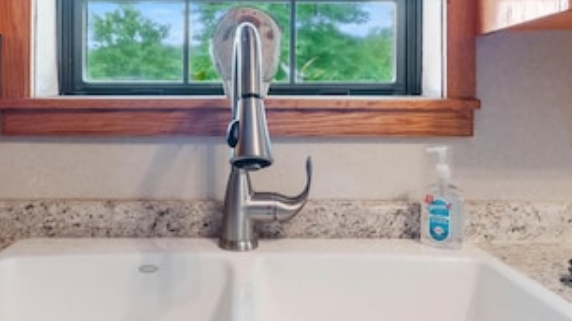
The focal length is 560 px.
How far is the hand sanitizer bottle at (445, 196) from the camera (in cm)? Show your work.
Endpoints: (442, 145), (441, 247)
Actual size ~ 18.3 cm
Size in the image = sqrt((442 - 441)**2 + (247 - 145)**2) = 102 px
Distance = focal length * actual size / size in the image = 560 * 18.3 / 102 = 100.5 cm
